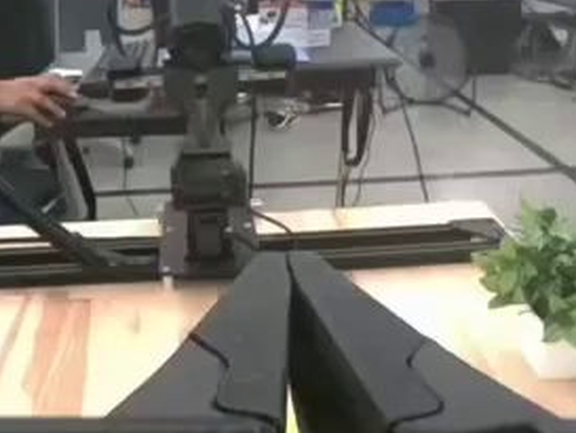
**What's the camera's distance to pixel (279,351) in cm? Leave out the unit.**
7

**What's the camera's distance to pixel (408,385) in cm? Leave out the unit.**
7

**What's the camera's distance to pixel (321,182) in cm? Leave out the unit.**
311

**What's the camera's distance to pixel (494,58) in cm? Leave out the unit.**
474

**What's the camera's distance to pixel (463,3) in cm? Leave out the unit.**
455

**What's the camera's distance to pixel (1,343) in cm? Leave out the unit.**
72

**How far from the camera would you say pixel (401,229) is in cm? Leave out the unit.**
94

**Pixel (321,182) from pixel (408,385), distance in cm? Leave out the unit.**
305

